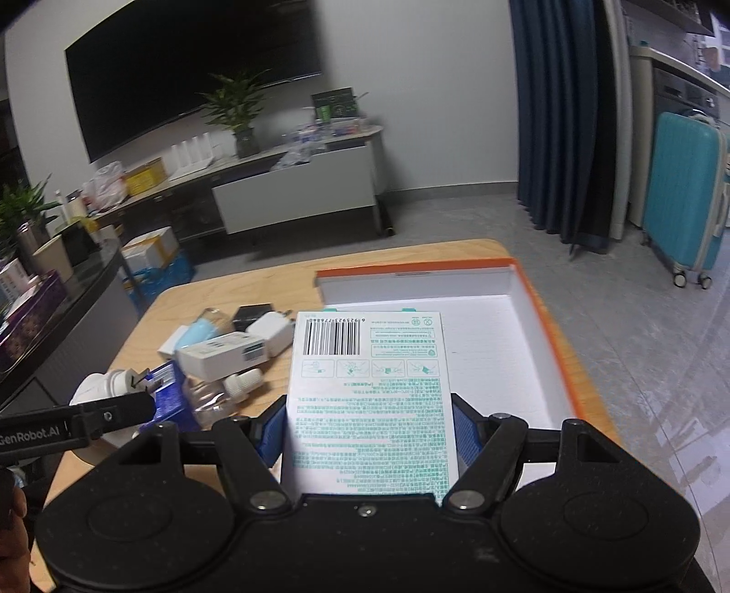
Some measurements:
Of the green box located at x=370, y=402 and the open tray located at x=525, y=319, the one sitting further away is the open tray.
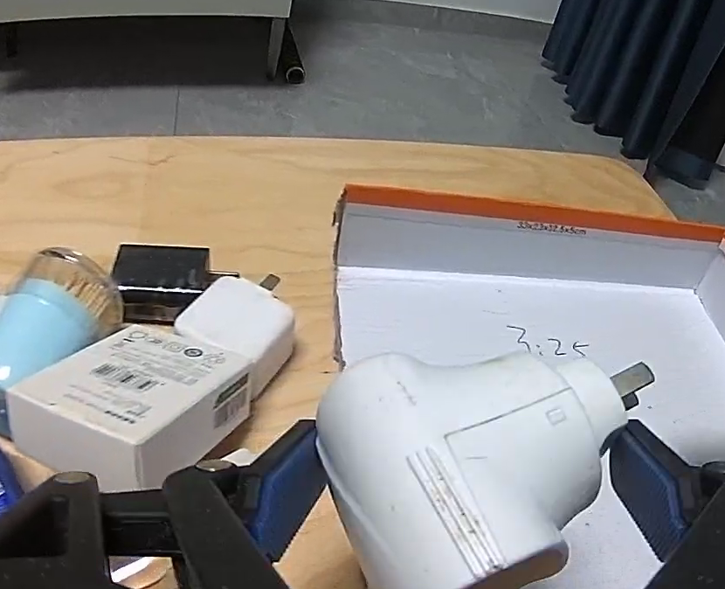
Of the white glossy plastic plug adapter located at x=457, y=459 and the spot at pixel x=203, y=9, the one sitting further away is the spot at pixel x=203, y=9.
